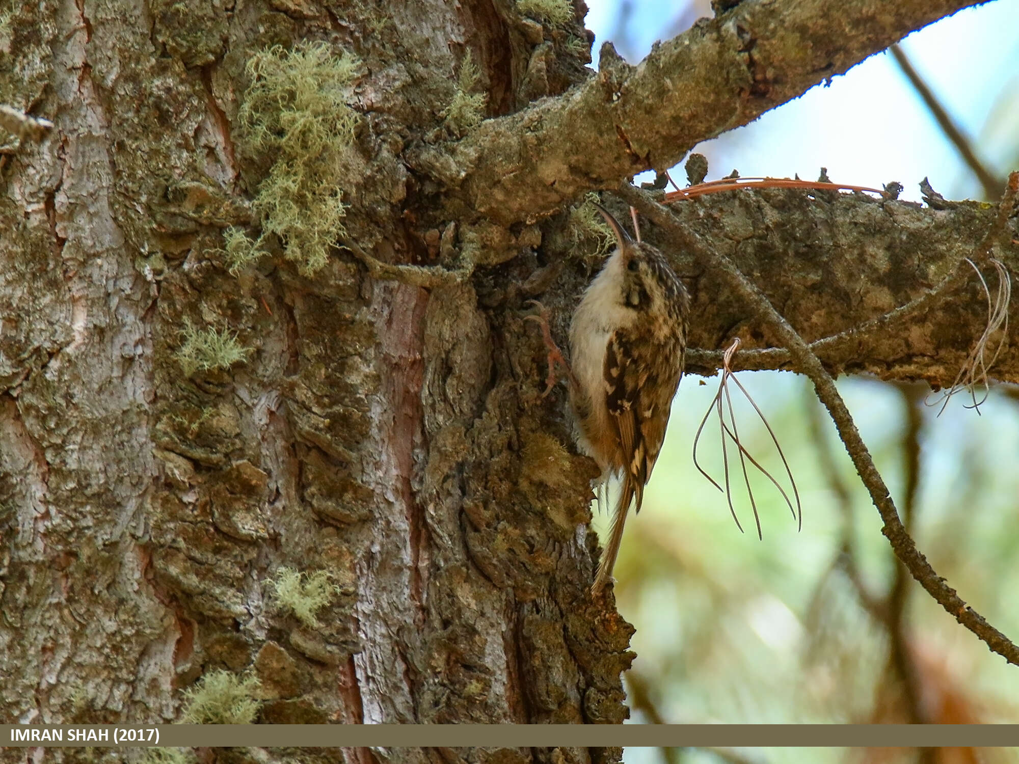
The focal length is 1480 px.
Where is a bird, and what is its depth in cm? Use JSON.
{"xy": [622, 369], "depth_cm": 51.9}
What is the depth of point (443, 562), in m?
0.384
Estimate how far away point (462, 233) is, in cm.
40.3
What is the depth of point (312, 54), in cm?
39.0
